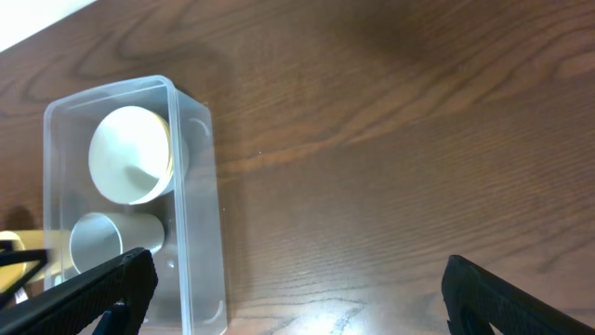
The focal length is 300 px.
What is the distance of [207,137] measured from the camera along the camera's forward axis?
39.6 centimetres

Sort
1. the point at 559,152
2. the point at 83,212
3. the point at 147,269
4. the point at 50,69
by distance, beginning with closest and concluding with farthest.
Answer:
the point at 147,269 → the point at 559,152 → the point at 83,212 → the point at 50,69

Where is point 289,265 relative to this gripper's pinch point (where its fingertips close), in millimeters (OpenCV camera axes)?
(-6, 85, 268)

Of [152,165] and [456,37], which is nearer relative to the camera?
[456,37]

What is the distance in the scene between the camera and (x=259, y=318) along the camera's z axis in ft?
1.208

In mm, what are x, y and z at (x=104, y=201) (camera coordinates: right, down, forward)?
(-252, 47, 396)

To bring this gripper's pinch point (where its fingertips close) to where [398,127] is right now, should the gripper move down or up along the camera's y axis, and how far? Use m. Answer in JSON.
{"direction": "up", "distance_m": 0.079}

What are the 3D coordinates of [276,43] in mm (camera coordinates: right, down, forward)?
(-23, -158, 387)

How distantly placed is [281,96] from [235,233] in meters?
0.183

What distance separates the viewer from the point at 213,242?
15.01 inches

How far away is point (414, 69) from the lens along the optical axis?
0.339 metres

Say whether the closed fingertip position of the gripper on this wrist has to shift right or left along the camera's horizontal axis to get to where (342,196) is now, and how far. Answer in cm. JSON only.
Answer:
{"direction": "right", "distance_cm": 5.6}

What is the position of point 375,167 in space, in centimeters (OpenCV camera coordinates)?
(9.1, 0.2, 34.3)

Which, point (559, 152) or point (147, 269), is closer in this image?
point (147, 269)

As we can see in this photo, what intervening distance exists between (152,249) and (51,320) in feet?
1.189

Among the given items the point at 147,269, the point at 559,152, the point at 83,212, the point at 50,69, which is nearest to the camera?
the point at 147,269

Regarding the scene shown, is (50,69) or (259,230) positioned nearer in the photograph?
(259,230)

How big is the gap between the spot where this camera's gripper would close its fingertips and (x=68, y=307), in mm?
58

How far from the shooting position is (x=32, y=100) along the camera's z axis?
50.2 cm

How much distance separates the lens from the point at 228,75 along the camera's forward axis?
0.403 m

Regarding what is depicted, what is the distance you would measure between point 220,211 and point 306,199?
0.381 feet

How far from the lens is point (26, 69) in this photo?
20.07 inches

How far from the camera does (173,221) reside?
41.1 centimetres

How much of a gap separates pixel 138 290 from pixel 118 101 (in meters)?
0.327

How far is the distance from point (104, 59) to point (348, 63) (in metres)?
0.377

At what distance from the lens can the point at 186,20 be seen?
1.404 feet

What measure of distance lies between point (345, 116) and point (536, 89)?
195 millimetres
